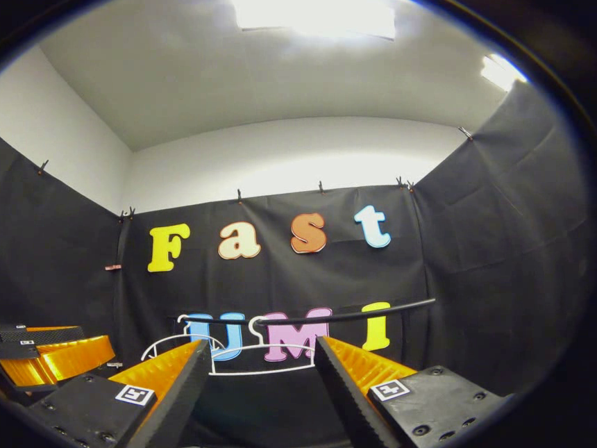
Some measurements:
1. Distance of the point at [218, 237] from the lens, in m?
1.13
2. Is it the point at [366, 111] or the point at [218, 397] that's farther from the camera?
point at [366, 111]
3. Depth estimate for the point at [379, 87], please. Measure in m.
1.91
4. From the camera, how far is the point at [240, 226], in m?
1.17
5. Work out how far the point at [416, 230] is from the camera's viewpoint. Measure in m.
1.21
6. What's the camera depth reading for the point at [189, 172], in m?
1.80
